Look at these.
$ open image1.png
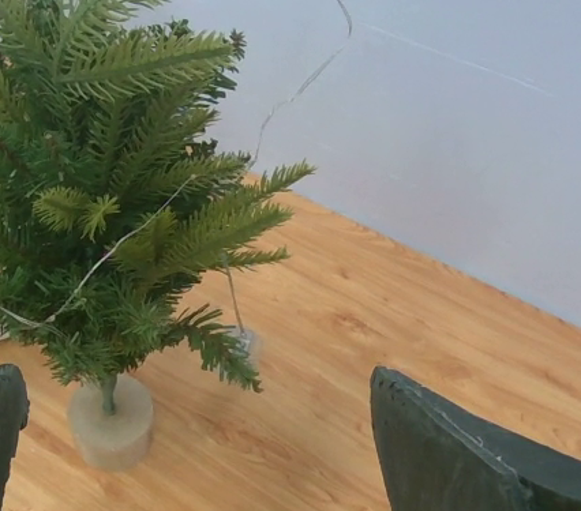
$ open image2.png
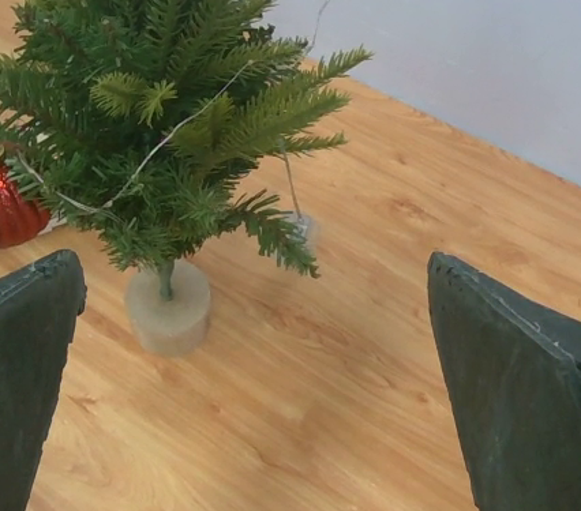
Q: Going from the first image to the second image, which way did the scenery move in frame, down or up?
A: up
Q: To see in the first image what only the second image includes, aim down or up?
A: down
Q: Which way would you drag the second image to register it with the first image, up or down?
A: down
